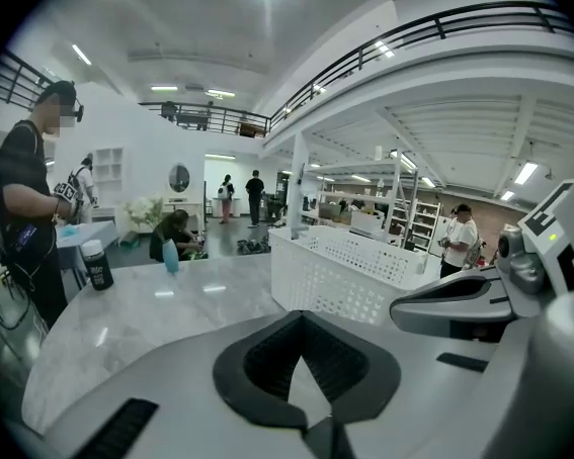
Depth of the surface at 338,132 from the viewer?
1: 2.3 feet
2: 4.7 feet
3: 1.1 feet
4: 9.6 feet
4: 9.6 feet
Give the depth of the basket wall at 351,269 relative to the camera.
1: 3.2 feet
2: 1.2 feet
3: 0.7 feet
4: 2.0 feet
3: 0.7 feet
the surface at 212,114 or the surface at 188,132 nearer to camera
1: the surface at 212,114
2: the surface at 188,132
2: the surface at 188,132
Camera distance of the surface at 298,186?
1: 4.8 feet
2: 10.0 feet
2: 10.0 feet
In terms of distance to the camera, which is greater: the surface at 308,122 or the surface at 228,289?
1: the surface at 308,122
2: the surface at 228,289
1: the surface at 308,122
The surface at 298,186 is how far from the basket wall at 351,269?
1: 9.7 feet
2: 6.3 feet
1: 9.7 feet
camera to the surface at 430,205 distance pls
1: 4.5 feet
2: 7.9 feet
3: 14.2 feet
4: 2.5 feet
3: 14.2 feet
